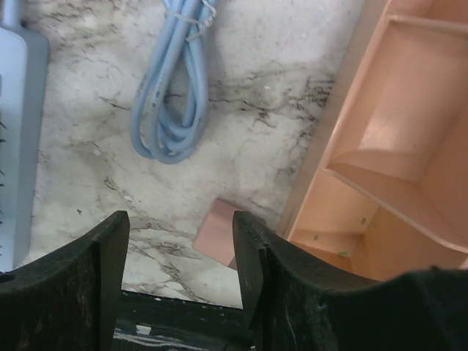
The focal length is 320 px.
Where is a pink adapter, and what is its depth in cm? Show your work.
Location: (216, 234)
Endpoints: (212, 258), (233, 205)
Span in pixels = √((233 − 212)² + (258 − 205)²) = 57 px
Real span ≈ 4.4 cm
Depth = focal length × real span ÷ span in pixels = 320 × 4.4 ÷ 57 = 24.7 cm
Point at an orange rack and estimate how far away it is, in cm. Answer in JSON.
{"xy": [410, 146], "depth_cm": 17.8}
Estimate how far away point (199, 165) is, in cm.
24.2
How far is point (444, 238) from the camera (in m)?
0.137
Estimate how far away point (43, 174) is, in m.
0.279
